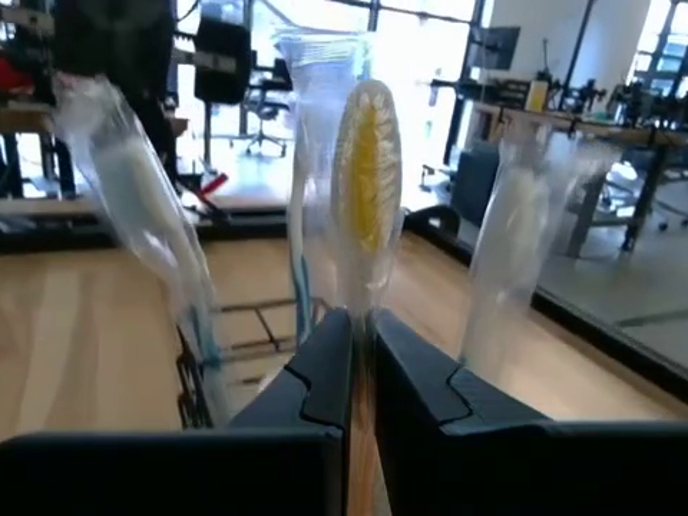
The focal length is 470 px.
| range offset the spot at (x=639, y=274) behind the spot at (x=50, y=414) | 267.8 cm |
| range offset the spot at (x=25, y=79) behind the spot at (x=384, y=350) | 124.7 cm |
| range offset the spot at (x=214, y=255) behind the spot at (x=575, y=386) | 13.5 cm |
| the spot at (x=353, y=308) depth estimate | 10.5 cm |
